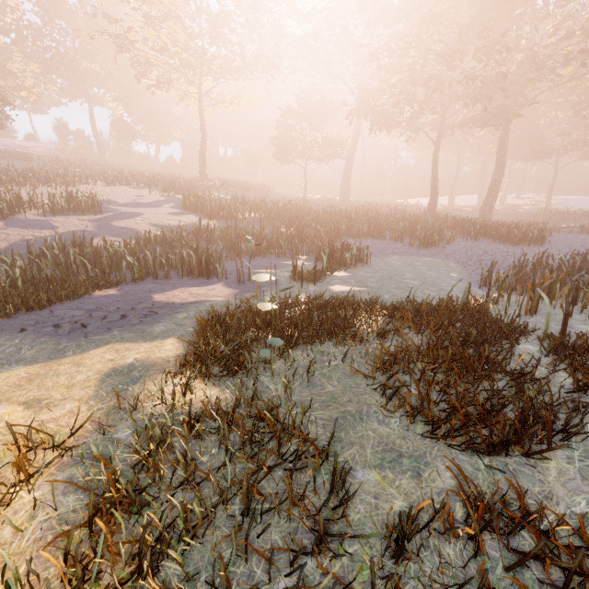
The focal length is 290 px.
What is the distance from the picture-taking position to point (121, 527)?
2713 mm

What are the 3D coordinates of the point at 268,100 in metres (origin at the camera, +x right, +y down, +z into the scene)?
(-5.42, -40.04, 60.88)

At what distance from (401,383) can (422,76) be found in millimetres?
31855

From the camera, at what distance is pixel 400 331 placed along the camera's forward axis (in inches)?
240

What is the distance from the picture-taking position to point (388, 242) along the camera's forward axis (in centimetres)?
2056

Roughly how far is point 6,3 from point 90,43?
1086 cm

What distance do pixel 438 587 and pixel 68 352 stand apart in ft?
21.5

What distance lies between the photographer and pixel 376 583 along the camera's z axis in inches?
90.4

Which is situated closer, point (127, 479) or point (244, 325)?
point (127, 479)

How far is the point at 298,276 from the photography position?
11.3 metres

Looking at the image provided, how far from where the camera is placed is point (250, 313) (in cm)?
692

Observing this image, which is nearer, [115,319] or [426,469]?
[426,469]

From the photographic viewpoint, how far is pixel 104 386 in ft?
15.4

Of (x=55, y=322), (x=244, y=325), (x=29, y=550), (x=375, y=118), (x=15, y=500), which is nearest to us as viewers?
(x=29, y=550)

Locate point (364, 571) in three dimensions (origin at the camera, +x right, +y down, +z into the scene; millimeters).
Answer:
(569, 2234, 2379)

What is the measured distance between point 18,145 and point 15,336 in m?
74.3

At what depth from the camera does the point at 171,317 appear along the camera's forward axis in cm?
752

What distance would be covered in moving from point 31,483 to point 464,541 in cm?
427

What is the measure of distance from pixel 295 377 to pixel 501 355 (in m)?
3.89

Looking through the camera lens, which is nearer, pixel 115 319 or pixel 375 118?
pixel 115 319

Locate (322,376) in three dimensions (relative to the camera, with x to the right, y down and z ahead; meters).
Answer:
(0.47, 1.38, 4.93)

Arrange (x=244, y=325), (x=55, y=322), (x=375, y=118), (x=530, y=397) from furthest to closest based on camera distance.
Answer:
(x=375, y=118) > (x=55, y=322) > (x=244, y=325) > (x=530, y=397)

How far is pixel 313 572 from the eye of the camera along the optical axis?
238cm
